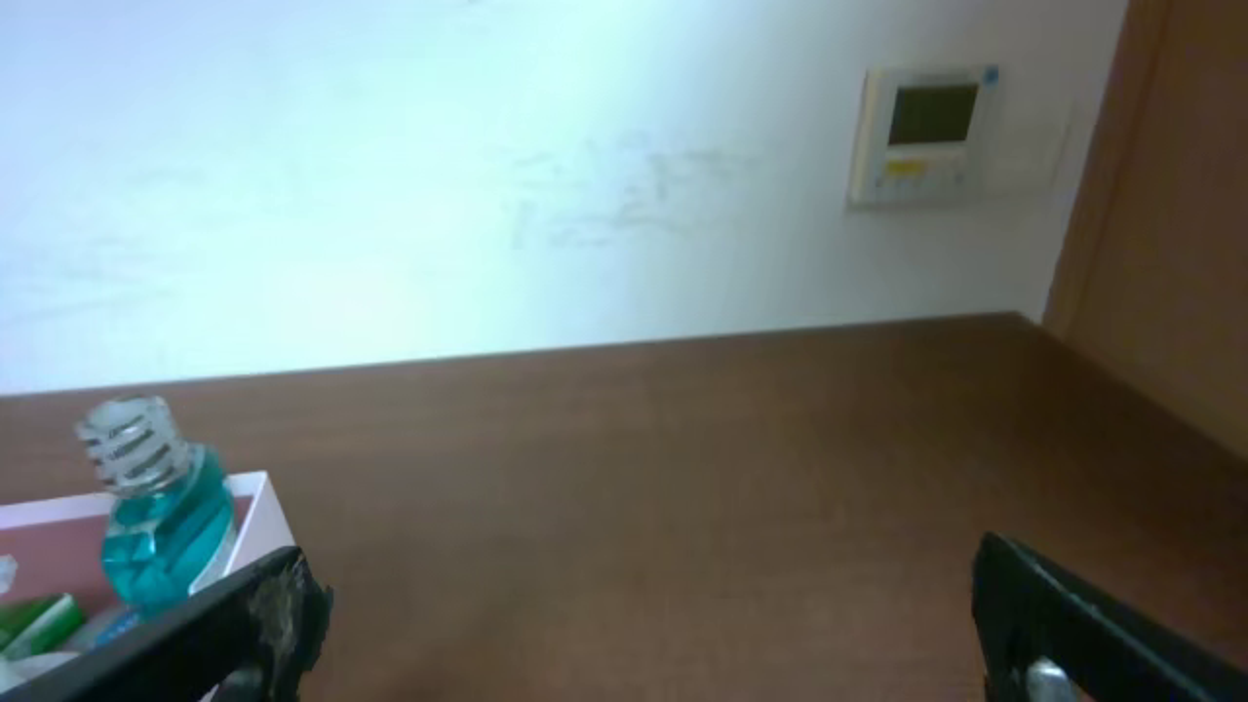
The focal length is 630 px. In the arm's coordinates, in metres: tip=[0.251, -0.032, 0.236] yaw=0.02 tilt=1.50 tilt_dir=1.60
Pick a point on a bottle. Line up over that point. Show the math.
Bottle: pixel (166, 548)
Going straight down, the gripper lands: below the picture
Gap right in the picture ≈ -0.200 m
Gap up in the picture ≈ 0.128 m
Picture right, in the arm's axes = (cos(yaw), sin(yaw)) = (cos(0.02), sin(0.02)) = (1.000, 0.020)
Picture up, in the arm's axes = (-sin(yaw), cos(yaw)) = (-0.020, 1.000)
Move = gap right * picture right + gap up * picture up = -0.200 * (1.000, 0.020) + 0.128 * (-0.020, 1.000) = (-0.203, 0.124) m
Target = tip + move = (0.251, -0.032) + (-0.203, 0.124) = (0.048, 0.092) m
Length of the move = sqrt((-0.203)^2 + 0.124^2) = 0.238 m
Lined up before the move (within 0.02 m)? 0.238 >= 0.02, so no
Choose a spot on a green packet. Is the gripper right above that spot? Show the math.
Green packet: pixel (41, 621)
Going straight down, the gripper lands: below the picture
Gap right in the picture ≈ -0.328 m
Gap up in the picture ≈ 0.164 m
Picture right, in the arm's axes = (cos(yaw), sin(yaw)) = (cos(0.02), sin(0.02)) = (1.000, 0.020)
Picture up, in the arm's axes = (-sin(yaw), cos(yaw)) = (-0.020, 1.000)
Move = gap right * picture right + gap up * picture up = -0.328 * (1.000, 0.020) + 0.164 * (-0.020, 1.000) = (-0.331, 0.157) m
Target = tip + move = (0.251, -0.032) + (-0.331, 0.157) = (-0.080, 0.125) m
Length of the move = sqrt((-0.331)^2 + 0.157^2) = 0.366 m
Lined up (within 0.02 m)? 0.366 >= 0.02, so no
